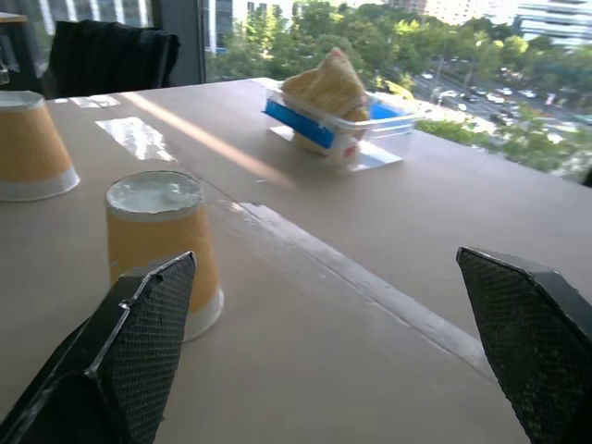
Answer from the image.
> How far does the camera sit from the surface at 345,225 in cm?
34.5
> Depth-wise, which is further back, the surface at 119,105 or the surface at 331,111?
surface at 119,105
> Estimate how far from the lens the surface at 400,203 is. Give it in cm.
39.5
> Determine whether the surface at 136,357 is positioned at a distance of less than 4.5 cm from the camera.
No.
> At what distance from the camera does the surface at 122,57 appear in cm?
87.7
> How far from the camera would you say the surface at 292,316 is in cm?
24.3
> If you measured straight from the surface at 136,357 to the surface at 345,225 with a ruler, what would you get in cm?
28.9
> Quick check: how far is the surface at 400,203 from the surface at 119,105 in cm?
48.4
